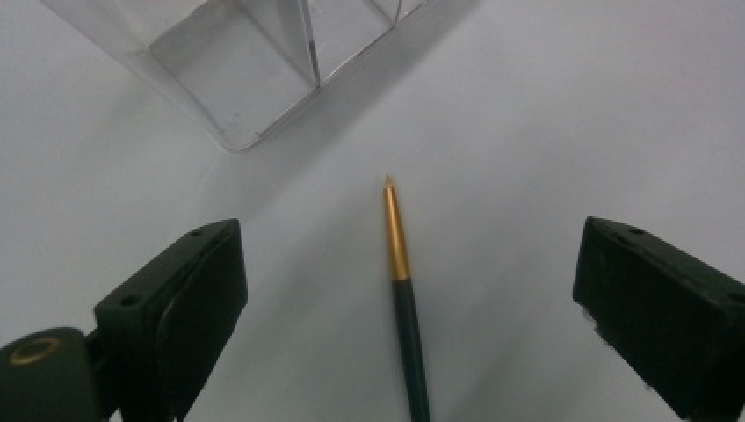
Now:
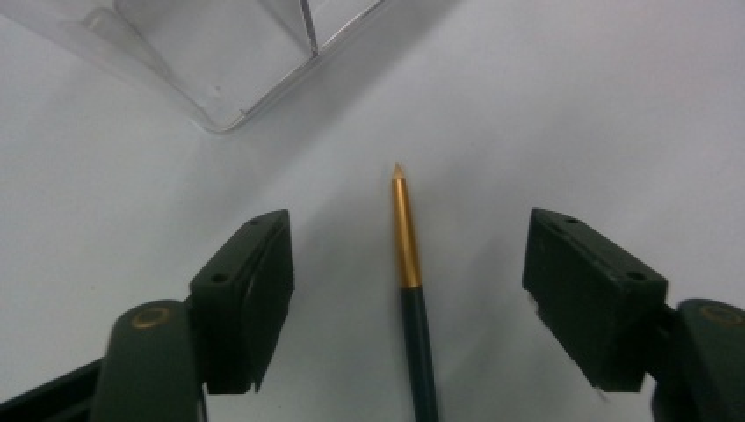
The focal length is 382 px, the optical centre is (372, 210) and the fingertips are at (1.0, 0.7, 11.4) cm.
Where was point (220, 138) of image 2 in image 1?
[238, 155]
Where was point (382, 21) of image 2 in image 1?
[373, 60]
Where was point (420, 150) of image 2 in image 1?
[407, 163]
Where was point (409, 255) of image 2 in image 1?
[400, 253]
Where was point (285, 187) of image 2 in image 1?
[293, 197]
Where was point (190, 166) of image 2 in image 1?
[211, 179]
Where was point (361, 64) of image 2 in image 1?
[356, 94]
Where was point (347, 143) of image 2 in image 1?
[345, 159]
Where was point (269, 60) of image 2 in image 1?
[279, 92]
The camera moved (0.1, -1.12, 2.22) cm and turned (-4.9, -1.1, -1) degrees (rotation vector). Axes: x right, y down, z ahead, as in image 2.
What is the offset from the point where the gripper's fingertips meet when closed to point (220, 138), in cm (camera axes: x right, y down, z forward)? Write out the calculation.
Same point in image 1: (238, 155)
Lens distortion: small
With the camera's turn undone = (238, 155) rotated by (4.9, 1.1, 1) degrees = (245, 119)
Shift in x = 245 - 220 = 25 px
Pixels from centre = 245 - 372 = -127 px
Depth = (focal length * move right - pixels from centre * move ahead) / shift = (382 * 0.1 - (-127) * 2.22) / 25 = (38.2 - (-281.94)) / 25 = 320.14 / 25 = 12.8 cm
Right of the camera = (x - centre x) * depth / focal length = (220 - 372) * 12.8 / 382 = -5.1 cm
Down from the camera = (y - centre y) * depth / focal length = (138 - 210) * 12.8 / 382 = -2.4 cm
From the fingertips = (right, down, depth) - fingertips = (-5.1, -2.4, 12.8) - (1.0, 0.7, 11.4) = (-6.1, -3.1, 1.4) cm
If I closed now, would that point be between the fingertips? no
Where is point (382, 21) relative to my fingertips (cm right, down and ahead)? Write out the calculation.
Same point in image 1: (373, 60)
Lens distortion: small
With the camera's turn undone = (373, 60) rotated by (4.9, 1.1, 1) degrees = (384, 21)
Shift in x = 384 - 382 = 2 px, too small to triangulate
Estimated depth ~ 13.0 cm
Right of the camera = (x - centre x) * depth / focal length = (382 - 372) * 13.0 / 382 = 0.3 cm
Down from the camera = (y - centre y) * depth / focal length = (21 - 210) * 13.0 / 382 = -6.4 cm
From the fingertips = (right, down, depth) - fingertips = (0.3, -6.4, 13.0) - (1.0, 0.7, 11.4) = (-0.7, -7.1, 1.6) cm
If I closed now, would that point be between the fingertips? no
